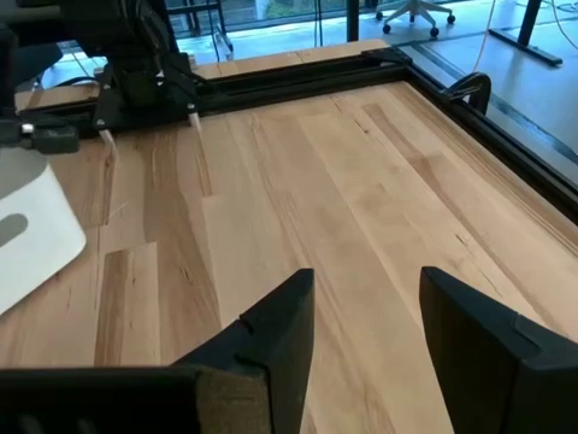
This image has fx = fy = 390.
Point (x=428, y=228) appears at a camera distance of 34.5 centimeters.
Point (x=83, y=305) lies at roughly 32.2 centimeters from the camera.
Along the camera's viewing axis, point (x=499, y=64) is 267.9 centimeters out.
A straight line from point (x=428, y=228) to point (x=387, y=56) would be 36.5 centimeters long.
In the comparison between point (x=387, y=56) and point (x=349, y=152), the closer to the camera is point (x=349, y=152).
